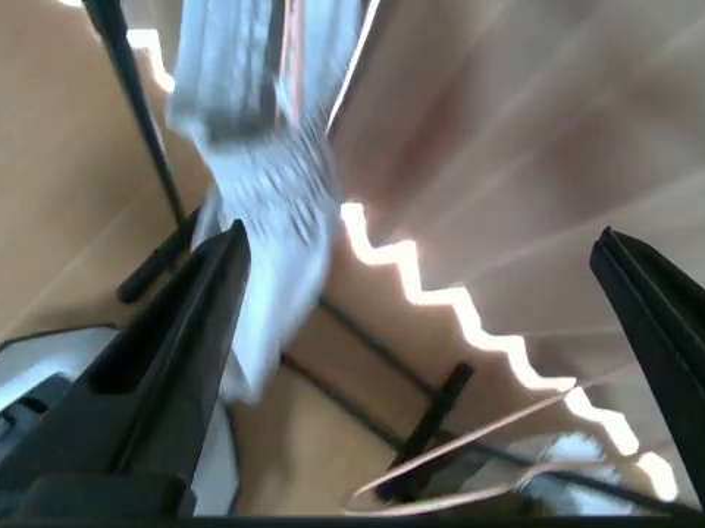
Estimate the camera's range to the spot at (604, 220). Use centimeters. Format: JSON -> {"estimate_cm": 59.3}
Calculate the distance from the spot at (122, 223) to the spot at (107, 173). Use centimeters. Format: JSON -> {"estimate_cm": 11.2}
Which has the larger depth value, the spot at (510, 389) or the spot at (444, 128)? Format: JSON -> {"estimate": "spot at (510, 389)"}
